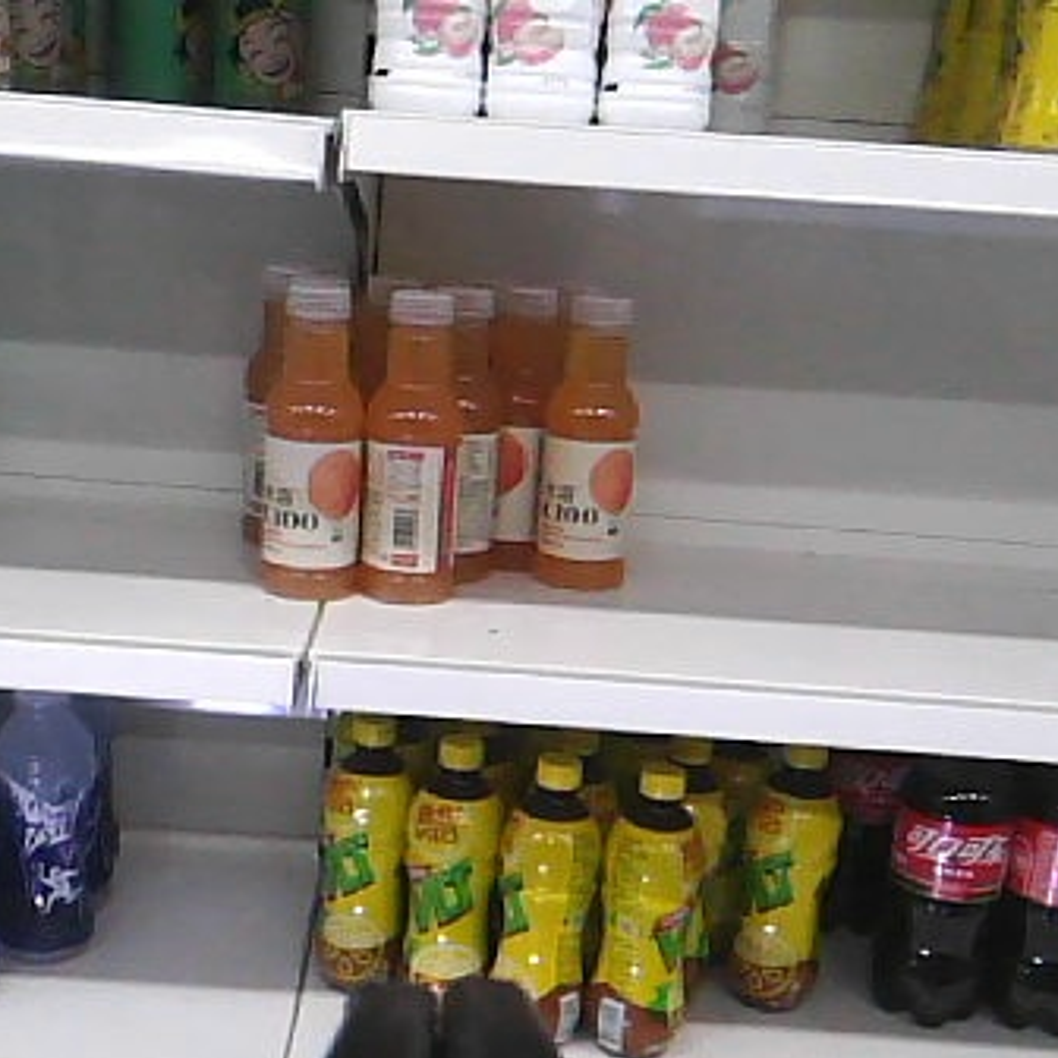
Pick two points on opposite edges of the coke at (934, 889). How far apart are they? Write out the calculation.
True span ≈ 6.2 cm
Edges: (897, 883), (993, 900)
Apparent span = √((993 − 897)² + (900 − 883)²) = 97 px
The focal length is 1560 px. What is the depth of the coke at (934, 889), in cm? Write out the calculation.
Distance = focal length × true span / apparent span = 1560 × 6.2 / 97 = 99.7 cm
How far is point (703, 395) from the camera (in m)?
1.14
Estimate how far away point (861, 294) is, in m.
1.12
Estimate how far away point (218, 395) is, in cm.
115.8
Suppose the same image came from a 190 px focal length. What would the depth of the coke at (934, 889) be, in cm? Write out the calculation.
Distance = focal length × true span / apparent span = 190 × 6.2 / 97 = 12.1 cm
